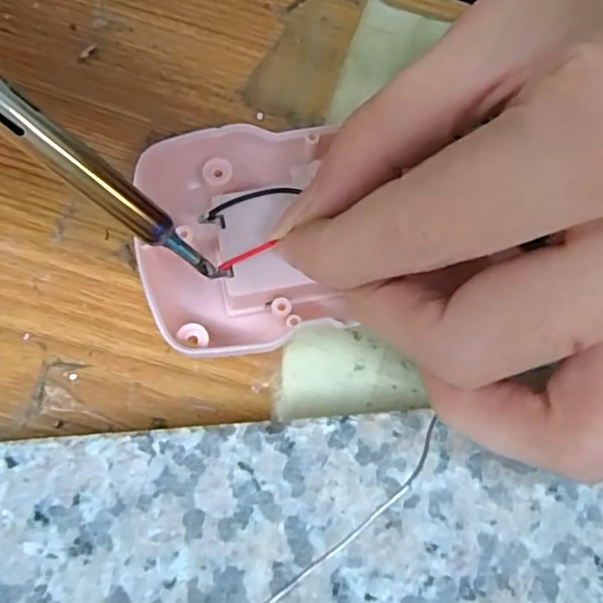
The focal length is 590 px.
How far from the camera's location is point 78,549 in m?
0.116

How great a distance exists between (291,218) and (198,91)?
0.064m

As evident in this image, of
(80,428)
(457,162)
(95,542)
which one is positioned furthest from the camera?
(80,428)

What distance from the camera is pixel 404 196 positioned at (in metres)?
0.097

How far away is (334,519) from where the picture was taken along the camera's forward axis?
12.0 centimetres

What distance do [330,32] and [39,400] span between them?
0.422 ft

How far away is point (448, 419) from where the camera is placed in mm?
114

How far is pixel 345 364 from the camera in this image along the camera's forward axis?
5.71 inches

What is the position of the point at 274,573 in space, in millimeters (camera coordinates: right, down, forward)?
(-5, 53, 117)

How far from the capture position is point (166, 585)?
0.115 metres

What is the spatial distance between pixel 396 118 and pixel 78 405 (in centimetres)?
9.6

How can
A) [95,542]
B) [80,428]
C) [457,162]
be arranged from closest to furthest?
1. [457,162]
2. [95,542]
3. [80,428]

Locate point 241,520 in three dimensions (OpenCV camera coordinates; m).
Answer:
(-0.012, 0.044, 0.119)

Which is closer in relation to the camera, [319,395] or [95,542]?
[95,542]

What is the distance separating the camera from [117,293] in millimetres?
148

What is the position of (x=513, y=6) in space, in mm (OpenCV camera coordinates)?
(37, -52, 104)

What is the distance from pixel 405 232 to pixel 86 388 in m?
0.087

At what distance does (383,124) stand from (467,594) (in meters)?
0.093

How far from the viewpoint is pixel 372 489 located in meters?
0.123

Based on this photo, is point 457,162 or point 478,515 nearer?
point 457,162

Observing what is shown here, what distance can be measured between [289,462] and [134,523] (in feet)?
0.108

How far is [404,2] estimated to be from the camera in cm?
18.0
